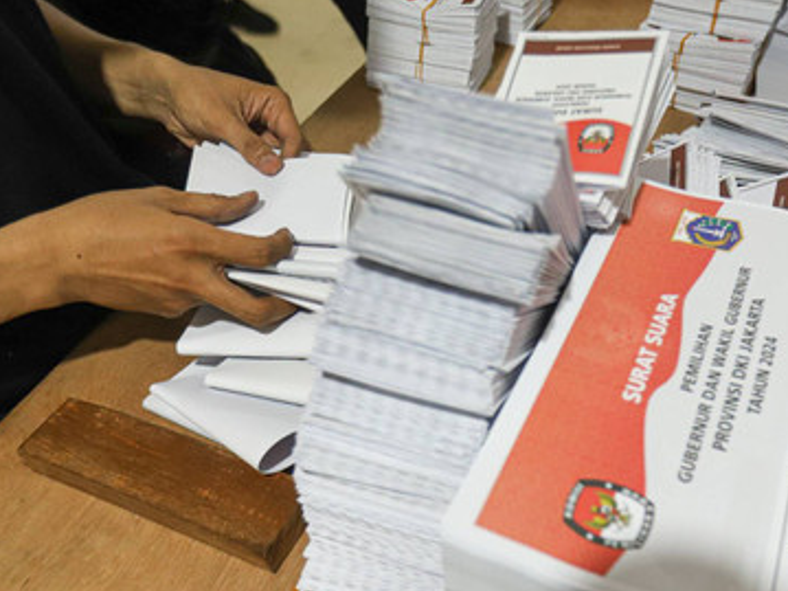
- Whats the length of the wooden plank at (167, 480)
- about 18.9cm
